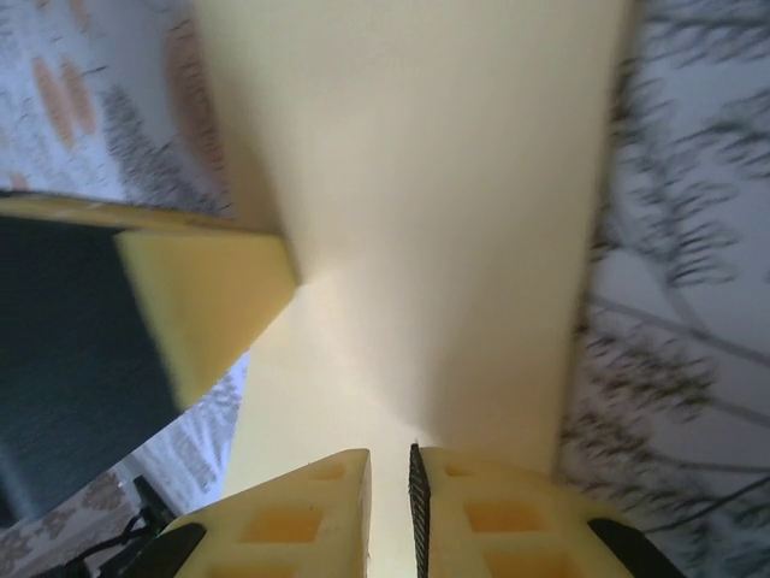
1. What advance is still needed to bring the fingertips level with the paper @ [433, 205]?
It's 0.6 cm.
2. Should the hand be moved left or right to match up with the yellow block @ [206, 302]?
Left!
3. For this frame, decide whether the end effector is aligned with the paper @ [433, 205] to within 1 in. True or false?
false
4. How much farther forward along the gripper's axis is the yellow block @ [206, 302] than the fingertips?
Something like 1.3 cm.
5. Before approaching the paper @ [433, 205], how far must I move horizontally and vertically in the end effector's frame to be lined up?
Go 0.6 cm right and 5.1 cm up.
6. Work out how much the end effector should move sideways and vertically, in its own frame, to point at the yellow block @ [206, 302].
Go 3.7 cm left and 3.1 cm up.
